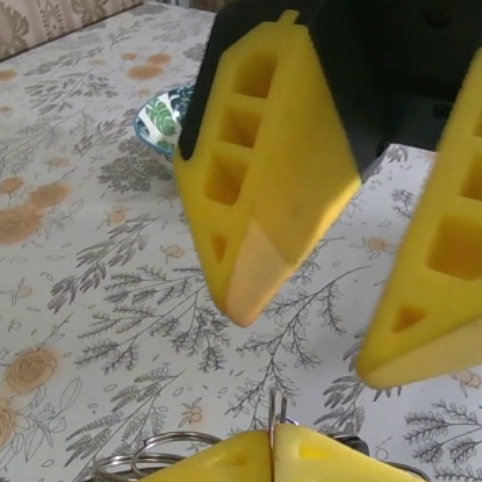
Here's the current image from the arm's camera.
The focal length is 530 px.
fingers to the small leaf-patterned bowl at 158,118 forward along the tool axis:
356 millimeters
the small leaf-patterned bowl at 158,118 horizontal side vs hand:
left
